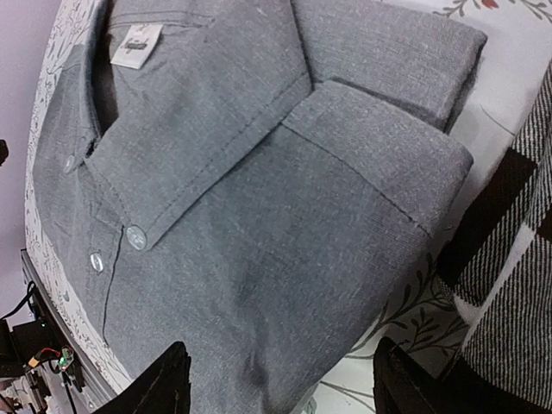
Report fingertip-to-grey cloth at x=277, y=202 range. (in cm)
5
